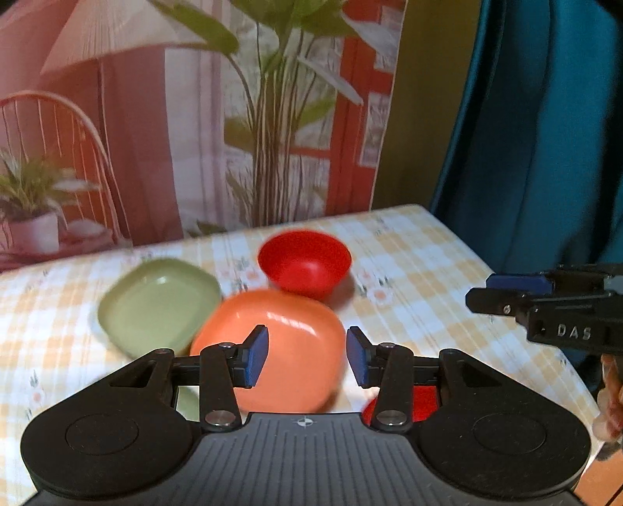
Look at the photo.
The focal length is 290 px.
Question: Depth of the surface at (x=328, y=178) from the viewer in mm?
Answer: ~545 mm

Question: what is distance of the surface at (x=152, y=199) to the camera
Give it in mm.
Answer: ~476 mm

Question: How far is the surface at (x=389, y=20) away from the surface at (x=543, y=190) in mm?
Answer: ~381 mm

